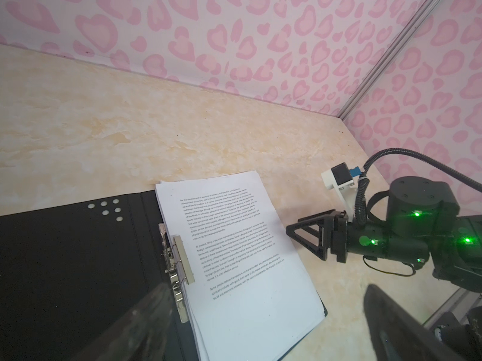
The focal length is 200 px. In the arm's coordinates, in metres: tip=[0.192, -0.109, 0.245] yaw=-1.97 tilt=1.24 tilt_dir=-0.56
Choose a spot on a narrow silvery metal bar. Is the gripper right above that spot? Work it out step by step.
Narrow silvery metal bar: pixel (183, 260)
Going straight down, the gripper lands at: (182, 347)
Offset right in the picture ≈ -0.026 m
Offset up in the picture ≈ 0.090 m
Picture right, in the arm's axes = (cos(yaw), sin(yaw)) = (cos(-1.97), sin(-1.97)) = (-0.389, -0.921)
Picture up, in the arm's axes = (-sin(yaw), cos(yaw)) = (0.921, -0.389)
Move = offset right · picture right + offset up · picture up = -0.026 · (-0.389, -0.921) + 0.090 · (0.921, -0.389) = (0.093, -0.011) m
Target = tip + move = (0.192, -0.109) + (0.093, -0.011) = (0.285, -0.120) m
Length of the move = √(0.093² + (-0.011)²) = 0.094 m
Lined up (within 0.02 m)? 0.094 ≥ 0.02, so no
